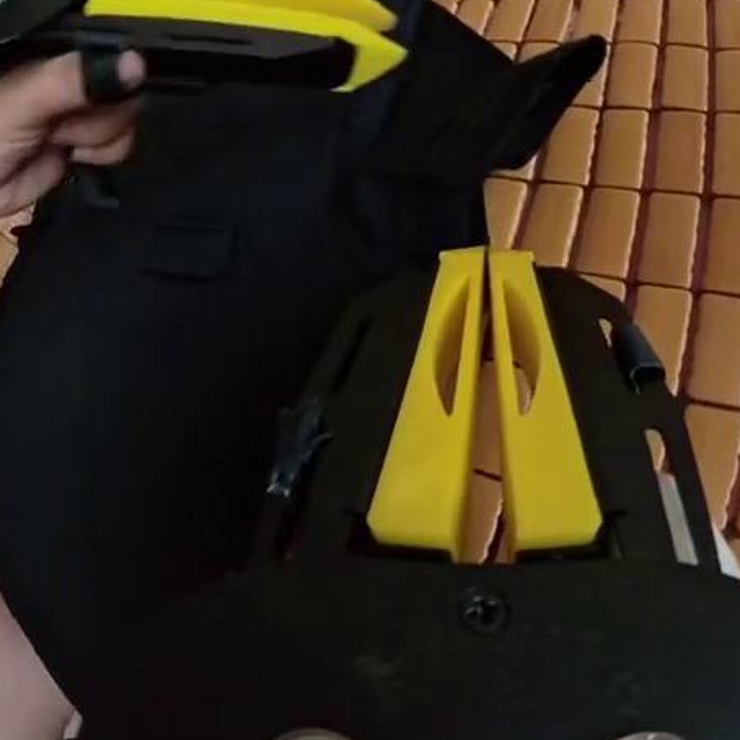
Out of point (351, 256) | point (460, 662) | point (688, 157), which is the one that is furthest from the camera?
point (351, 256)

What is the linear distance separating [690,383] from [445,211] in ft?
0.381

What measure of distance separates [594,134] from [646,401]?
0.130m

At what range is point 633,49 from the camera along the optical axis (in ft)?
0.454

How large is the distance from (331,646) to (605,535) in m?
0.040

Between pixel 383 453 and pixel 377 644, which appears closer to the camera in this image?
pixel 377 644

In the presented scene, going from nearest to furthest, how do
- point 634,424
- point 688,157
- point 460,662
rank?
1. point 460,662
2. point 634,424
3. point 688,157

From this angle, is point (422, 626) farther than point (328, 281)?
No

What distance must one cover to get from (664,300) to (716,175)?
5.3 centimetres

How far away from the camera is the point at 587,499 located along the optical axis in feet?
0.204

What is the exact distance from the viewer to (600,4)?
0.148 meters

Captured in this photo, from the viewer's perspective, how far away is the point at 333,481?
73 millimetres

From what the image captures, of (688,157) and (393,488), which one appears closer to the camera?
(393,488)

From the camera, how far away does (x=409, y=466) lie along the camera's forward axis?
0.072m

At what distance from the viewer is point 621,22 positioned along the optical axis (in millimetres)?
142

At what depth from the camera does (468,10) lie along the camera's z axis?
188 mm

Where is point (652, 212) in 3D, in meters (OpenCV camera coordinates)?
(0.098, -0.052, 0.131)

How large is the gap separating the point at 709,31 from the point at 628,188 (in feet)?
0.306

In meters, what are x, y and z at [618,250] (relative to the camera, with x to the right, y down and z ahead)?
(0.085, -0.039, 0.137)

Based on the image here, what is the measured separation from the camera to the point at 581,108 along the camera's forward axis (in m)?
0.150

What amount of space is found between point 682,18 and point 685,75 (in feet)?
0.123

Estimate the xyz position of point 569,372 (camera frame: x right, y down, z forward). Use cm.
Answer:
(3.5, 0.1, 7.7)

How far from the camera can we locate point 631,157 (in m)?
0.137
